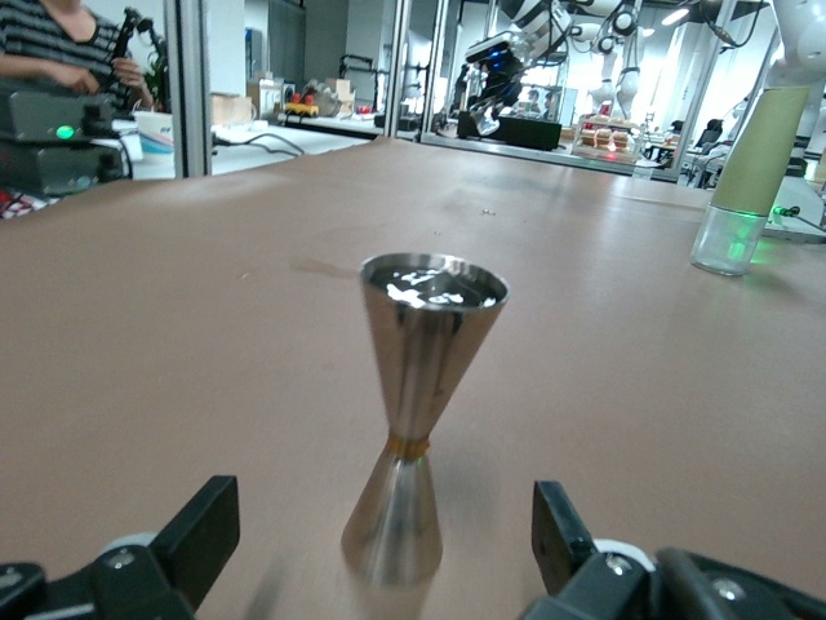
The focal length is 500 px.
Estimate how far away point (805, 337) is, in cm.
49.3
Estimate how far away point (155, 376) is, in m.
0.294
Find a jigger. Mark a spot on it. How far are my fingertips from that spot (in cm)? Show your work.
Where the fingertips would meet: pixel (385, 504), depth ≈ 16.4 cm
Jigger: pixel (434, 304), depth ≈ 14.8 cm
Forward = object depth - fingertip depth = 14.8 - 16.4 = -1.6 cm
Right of the fingertips ≈ 1.5 cm
Down from the fingertips ≈ -6.6 cm
Total distance = √(forward² + right² + down²) = √((-1.6)² + 1.5² + (-6.6)²) = 7.0 cm
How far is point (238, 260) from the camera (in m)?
0.487
